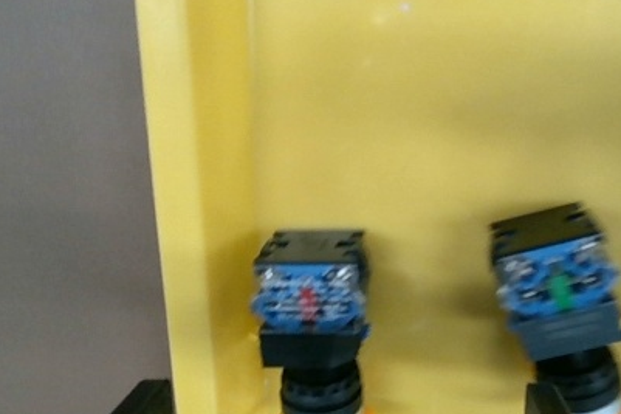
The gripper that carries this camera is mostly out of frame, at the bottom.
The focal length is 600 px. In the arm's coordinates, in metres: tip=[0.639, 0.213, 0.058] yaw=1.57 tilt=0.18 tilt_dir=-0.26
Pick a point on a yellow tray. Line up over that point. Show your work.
Yellow tray: pixel (429, 22)
Spot straight below the gripper: (363, 340)
Error right in the image ≈ 0.022 m
Error up in the image ≈ 0.097 m
Image right, in the arm's axes = (cos(yaw), sin(yaw)) = (cos(1.57), sin(1.57)) = (0.001, 1.000)
Image up, in the arm's axes = (-sin(yaw), cos(yaw)) = (-1.000, 0.001)
Move = error right * image right + error up * image up = 0.022 * (0.001, 1.000) + 0.097 * (-1.000, 0.001) = (-0.097, 0.022) m
Target = tip + move = (0.639, 0.213) + (-0.097, 0.022) = (0.542, 0.235) m
Distance to move = sqrt((-0.097)^2 + 0.022^2) = 0.099 m
Lined up before moving (within 0.02 m)? 0.099 >= 0.02, so no
